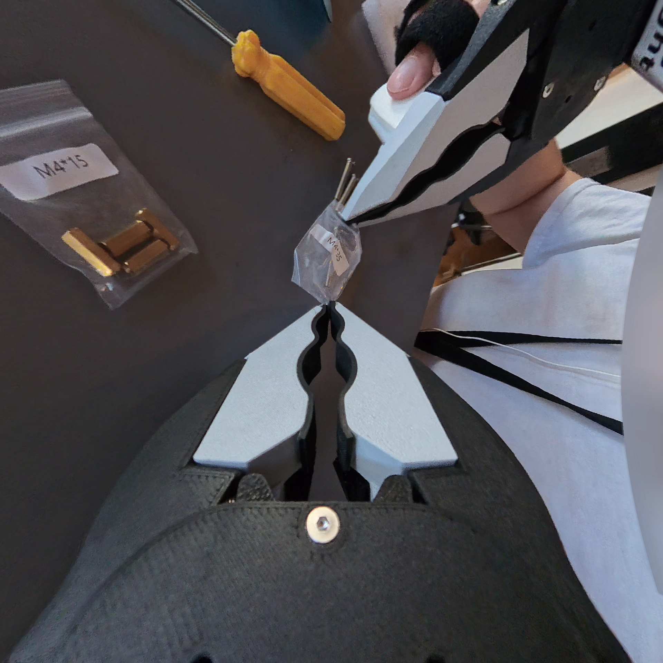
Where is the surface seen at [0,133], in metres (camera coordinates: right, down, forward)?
(-0.094, -0.057, 0.079)

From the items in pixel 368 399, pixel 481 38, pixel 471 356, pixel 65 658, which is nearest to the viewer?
pixel 65 658

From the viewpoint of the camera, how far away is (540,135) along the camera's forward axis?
6.22 inches

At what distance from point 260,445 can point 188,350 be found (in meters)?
0.059

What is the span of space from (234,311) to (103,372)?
0.165 ft

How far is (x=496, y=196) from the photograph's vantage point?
0.329 meters

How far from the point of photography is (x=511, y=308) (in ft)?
0.846

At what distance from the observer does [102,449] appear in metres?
0.086

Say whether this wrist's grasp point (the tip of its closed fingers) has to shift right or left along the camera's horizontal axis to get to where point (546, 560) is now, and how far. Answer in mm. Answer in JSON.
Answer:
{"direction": "right", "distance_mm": 38}

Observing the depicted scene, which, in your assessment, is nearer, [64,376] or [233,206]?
[64,376]

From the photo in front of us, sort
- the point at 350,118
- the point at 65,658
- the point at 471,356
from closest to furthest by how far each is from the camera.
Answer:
the point at 65,658 → the point at 350,118 → the point at 471,356

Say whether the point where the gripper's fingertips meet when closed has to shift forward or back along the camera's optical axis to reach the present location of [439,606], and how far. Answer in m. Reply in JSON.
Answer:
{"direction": "back", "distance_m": 0.112}

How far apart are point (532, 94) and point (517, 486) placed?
0.180 metres

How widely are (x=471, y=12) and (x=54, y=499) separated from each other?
23.7 cm

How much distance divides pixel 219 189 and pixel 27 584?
143mm

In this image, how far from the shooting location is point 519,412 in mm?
201

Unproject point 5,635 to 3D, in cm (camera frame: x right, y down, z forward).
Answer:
(-8.1, 7.6, 6.9)

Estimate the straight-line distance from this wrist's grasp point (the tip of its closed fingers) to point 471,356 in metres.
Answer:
0.153

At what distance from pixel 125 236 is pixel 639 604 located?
0.925 feet

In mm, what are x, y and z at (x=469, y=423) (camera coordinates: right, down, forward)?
(36, 24, 73)

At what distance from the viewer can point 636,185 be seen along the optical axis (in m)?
3.786

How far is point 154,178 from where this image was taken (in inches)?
4.20

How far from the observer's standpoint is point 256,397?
81 millimetres

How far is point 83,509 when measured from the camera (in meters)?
0.082

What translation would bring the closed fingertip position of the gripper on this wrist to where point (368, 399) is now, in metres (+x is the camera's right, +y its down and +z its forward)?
(0.011, 0.034, -0.073)

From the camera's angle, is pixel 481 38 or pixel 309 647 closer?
pixel 309 647

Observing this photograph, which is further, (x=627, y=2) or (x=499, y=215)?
(x=499, y=215)
